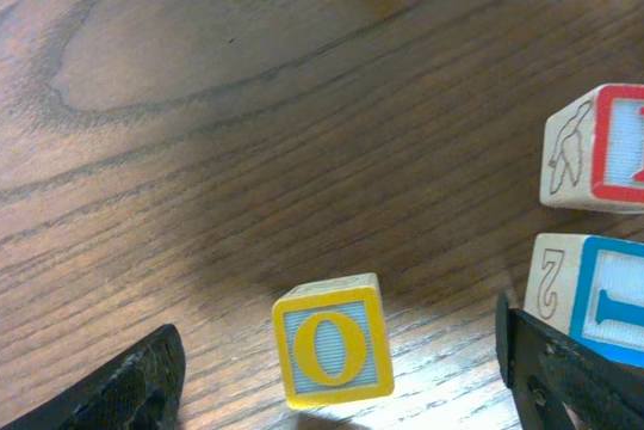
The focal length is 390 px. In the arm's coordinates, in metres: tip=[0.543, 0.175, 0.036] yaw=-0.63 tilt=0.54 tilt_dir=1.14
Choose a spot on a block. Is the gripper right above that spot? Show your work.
Block: at (329, 329)
Where the gripper would land: (335, 348)
Gap right in the picture ≈ -0.002 m
Gap up in the picture ≈ 0.005 m
Picture right, in the arm's axes = (cos(yaw), sin(yaw)) = (cos(-0.63), sin(-0.63)) = (0.808, -0.589)
Picture up, in the arm's axes = (-sin(yaw), cos(yaw)) = (0.589, 0.808)
Move = gap right · picture right + gap up · picture up = -0.002 · (0.808, -0.589) + 0.005 · (0.589, 0.808) = (0.001, 0.005) m
Target = tip + move = (0.543, 0.175) + (0.001, 0.005) = (0.544, 0.180) m
Distance to move = √(0.001² + 0.005²) = 0.005 m
Lined up (within 0.02 m)? 0.005 < 0.02, so yes
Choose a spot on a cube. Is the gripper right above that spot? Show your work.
Cube: at (631, 139)
Where the gripper would land: (335, 348)
Gap right in the picture ≈ 0.076 m
Gap up in the picture ≈ 0.054 m
Picture right, in the arm's axes = (cos(yaw), sin(yaw)) = (cos(-0.63), sin(-0.63)) = (0.808, -0.589)
Picture up, in the arm's axes = (-sin(yaw), cos(yaw)) = (0.589, 0.808)
Move = gap right · picture right + gap up · picture up = 0.076 · (0.808, -0.589) + 0.054 · (0.589, 0.808) = (0.093, -0.001) m
Target = tip + move = (0.543, 0.175) + (0.093, -0.001) = (0.636, 0.174) m
Distance to move = √(0.093² + (-0.001)²) = 0.093 m
Lined up (within 0.02 m)? 0.093 ≥ 0.02, so no
